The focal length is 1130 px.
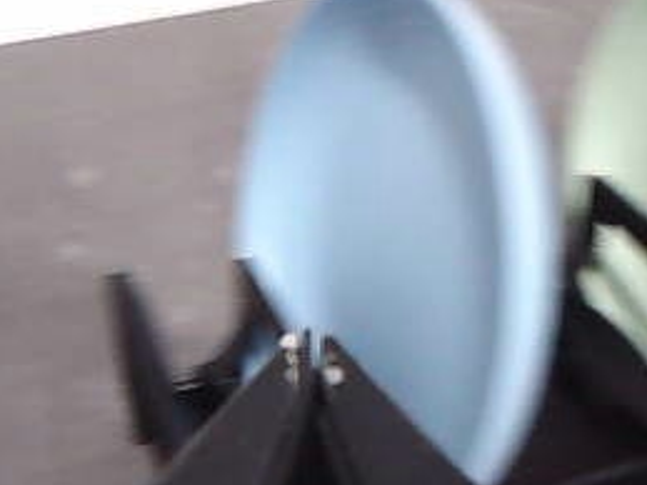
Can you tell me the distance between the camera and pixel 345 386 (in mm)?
117

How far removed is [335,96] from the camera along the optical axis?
44.0cm

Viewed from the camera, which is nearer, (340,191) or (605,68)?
(340,191)

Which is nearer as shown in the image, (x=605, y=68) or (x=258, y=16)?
(x=605, y=68)

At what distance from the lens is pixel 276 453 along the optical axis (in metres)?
0.10

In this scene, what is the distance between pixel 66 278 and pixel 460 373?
0.823ft

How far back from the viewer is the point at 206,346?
0.51 m

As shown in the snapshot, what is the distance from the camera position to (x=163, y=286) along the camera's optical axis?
21.46 inches

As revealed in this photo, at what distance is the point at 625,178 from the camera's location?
500 millimetres

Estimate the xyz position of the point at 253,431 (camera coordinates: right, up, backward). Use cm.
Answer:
(-0.6, -1.7, -10.6)

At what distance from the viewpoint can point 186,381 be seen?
1.538ft

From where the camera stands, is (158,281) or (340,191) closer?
(340,191)

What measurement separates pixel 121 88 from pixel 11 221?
142 millimetres

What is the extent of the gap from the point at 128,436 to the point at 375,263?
0.13m

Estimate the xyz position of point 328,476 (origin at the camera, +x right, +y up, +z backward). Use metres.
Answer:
(0.000, -0.022, -0.109)

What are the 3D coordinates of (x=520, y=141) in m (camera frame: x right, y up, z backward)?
(0.055, 0.028, -0.316)

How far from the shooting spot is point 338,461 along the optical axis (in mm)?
102

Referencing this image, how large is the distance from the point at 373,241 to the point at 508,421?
117mm

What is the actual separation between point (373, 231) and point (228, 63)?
326mm

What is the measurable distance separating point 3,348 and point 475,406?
0.818ft

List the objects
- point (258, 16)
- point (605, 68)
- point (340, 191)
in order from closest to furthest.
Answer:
point (340, 191) < point (605, 68) < point (258, 16)

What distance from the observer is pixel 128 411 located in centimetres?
47.5

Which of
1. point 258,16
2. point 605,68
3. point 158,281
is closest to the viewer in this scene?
point 605,68
